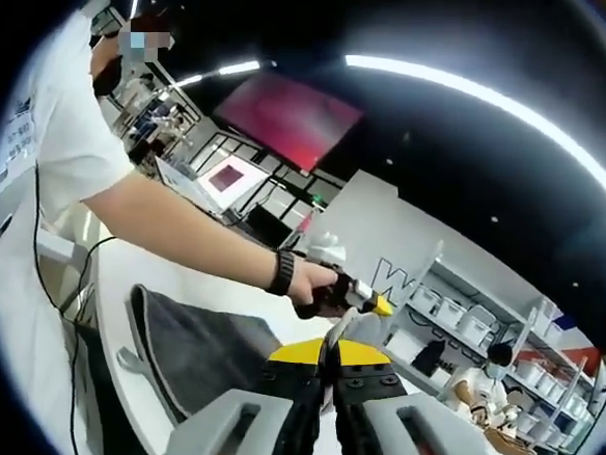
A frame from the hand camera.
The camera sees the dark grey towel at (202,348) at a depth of 26cm.
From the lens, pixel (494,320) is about 148cm away.
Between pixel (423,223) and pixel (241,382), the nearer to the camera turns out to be pixel (241,382).
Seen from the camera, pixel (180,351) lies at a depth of 21cm.
